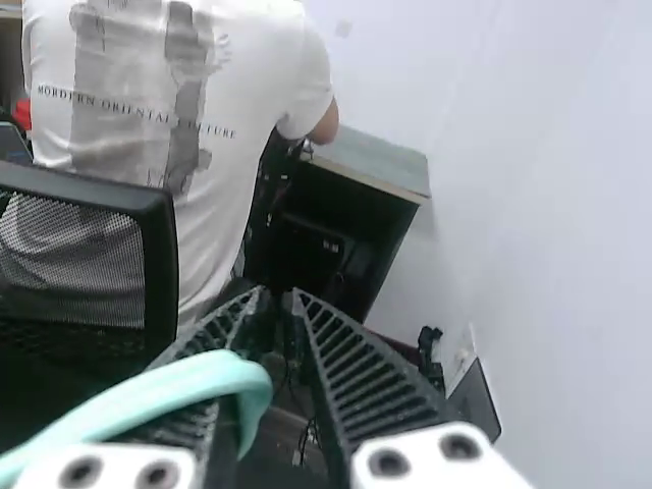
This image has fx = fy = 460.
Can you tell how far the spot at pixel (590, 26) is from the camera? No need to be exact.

Depth: 1.20 m.

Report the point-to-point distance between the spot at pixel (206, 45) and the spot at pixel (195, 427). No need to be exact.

Estimated: 0.55 m.

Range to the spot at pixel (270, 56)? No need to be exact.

The spot at pixel (270, 56) sits about 0.59 m away.

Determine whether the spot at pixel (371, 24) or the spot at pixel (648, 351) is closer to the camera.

The spot at pixel (648, 351) sits closer.

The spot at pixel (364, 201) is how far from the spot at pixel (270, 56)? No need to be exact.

About 0.80 m, straight-line.

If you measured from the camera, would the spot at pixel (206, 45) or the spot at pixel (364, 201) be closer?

The spot at pixel (206, 45) is closer to the camera.

